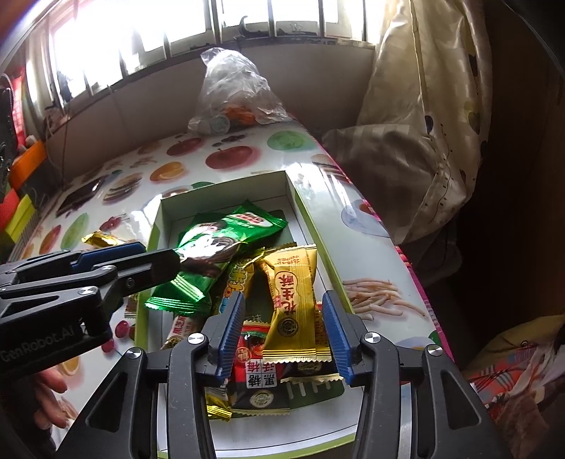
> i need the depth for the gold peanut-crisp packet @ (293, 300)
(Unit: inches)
4.8 in
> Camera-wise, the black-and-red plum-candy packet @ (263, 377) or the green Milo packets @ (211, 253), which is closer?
the black-and-red plum-candy packet
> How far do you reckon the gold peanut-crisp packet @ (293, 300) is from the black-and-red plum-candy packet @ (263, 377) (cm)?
5.3 cm
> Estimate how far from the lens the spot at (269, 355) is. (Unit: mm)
109 mm
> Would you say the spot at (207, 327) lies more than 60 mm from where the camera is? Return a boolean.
true
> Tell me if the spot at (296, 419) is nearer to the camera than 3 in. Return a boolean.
false
